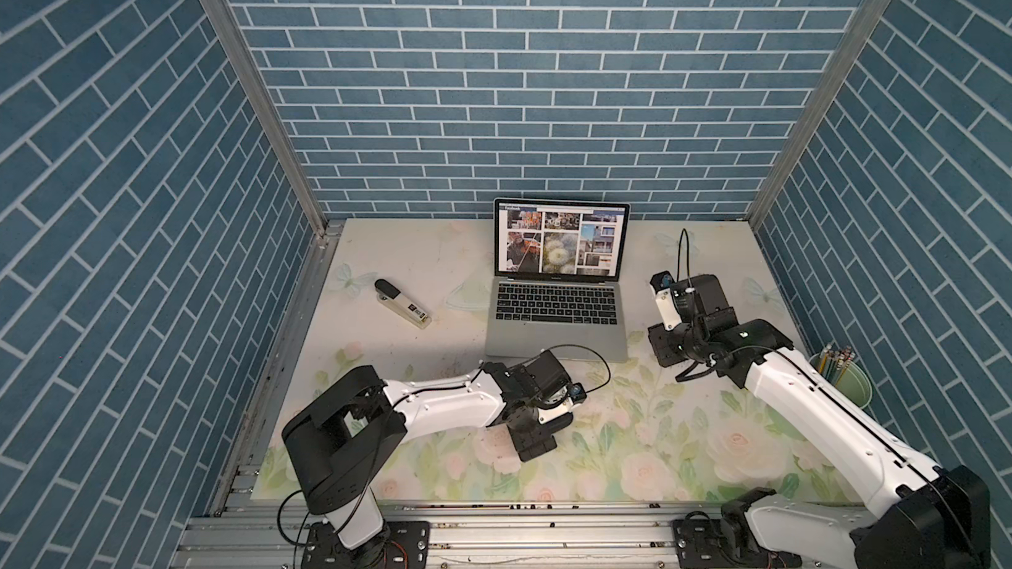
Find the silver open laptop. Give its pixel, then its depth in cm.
(579, 245), 104.7 cm
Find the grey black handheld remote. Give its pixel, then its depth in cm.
(388, 294), 102.3 cm
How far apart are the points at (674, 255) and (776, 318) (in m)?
0.28
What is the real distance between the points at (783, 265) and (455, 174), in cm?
86.0
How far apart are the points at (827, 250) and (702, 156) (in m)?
0.34
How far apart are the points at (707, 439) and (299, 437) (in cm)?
72.8
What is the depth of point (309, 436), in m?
0.47
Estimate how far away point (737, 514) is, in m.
0.66
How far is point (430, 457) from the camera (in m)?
0.85
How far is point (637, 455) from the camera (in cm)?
85.0
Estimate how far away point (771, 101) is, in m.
1.00
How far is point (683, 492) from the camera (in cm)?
81.1
